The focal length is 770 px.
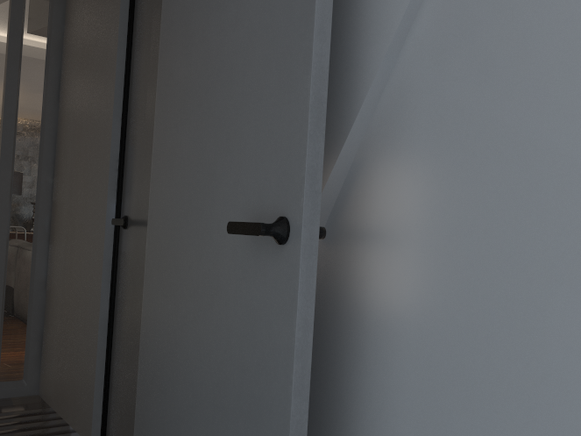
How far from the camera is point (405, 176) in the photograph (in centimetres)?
156

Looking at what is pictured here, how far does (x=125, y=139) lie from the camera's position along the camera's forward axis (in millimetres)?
3460

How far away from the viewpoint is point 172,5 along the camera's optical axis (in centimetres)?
232

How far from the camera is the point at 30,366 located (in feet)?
14.4

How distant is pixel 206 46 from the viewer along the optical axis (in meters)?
2.06

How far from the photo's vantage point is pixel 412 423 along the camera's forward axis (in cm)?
149

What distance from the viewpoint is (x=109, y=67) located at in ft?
11.7

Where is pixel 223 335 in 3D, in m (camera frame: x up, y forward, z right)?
(-0.28, 1.86, -0.16)

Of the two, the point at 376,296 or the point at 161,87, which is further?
the point at 161,87

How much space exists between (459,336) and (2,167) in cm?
344

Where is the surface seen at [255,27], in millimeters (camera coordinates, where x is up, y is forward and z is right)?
(440, 1809, -78)

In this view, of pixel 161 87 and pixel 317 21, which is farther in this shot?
pixel 161 87

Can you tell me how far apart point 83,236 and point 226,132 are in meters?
2.04

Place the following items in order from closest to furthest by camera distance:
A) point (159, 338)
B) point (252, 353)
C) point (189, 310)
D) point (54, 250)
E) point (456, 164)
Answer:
point (456, 164) < point (252, 353) < point (189, 310) < point (159, 338) < point (54, 250)

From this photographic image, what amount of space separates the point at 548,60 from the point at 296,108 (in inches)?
22.1

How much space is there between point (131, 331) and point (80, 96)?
4.51 feet

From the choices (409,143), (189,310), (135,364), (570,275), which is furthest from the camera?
(135,364)

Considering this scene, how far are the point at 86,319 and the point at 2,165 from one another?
113 cm

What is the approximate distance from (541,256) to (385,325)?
456 millimetres

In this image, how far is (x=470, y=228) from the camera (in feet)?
4.50

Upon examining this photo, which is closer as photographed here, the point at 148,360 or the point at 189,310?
the point at 189,310

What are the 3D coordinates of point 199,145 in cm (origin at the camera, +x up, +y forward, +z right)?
(19, 206, -23)

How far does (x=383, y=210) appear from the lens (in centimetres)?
162
